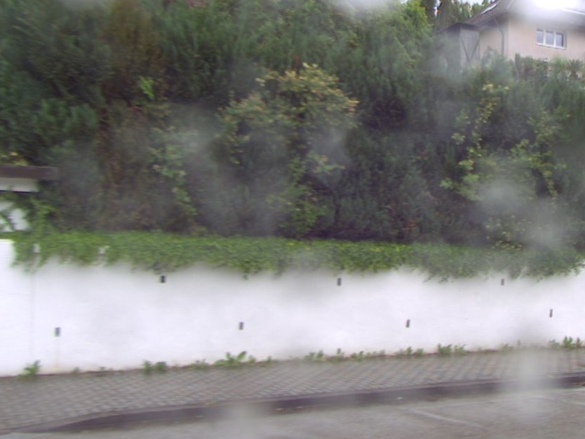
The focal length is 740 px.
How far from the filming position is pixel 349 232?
1224cm

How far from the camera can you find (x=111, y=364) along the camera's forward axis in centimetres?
1013

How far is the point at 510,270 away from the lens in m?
13.0

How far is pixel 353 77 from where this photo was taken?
12067 mm

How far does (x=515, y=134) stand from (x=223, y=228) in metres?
5.90

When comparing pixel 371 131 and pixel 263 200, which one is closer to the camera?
pixel 263 200

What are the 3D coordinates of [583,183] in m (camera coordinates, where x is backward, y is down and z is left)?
(-13.95, -0.68, -5.63)

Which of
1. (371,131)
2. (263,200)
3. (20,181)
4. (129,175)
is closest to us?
(20,181)

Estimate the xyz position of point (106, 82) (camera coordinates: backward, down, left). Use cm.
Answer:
(-1062, -181, 254)

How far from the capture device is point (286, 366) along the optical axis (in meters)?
11.2

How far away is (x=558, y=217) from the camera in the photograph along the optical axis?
13.8 m

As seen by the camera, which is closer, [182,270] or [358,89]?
[182,270]

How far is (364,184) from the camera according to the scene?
1216 centimetres

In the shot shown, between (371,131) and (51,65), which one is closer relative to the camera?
(51,65)

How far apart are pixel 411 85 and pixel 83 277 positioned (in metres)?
6.04

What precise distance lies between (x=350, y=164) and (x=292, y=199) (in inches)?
45.0

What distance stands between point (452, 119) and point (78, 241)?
6.43 metres

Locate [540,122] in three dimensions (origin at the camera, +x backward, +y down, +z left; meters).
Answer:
(-13.48, -1.74, -4.60)

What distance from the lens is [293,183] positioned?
37.7ft

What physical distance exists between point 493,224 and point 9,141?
7748 mm

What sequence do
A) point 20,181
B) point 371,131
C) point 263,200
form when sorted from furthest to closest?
point 371,131, point 263,200, point 20,181

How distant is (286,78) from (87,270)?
12.8 ft

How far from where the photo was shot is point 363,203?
476 inches
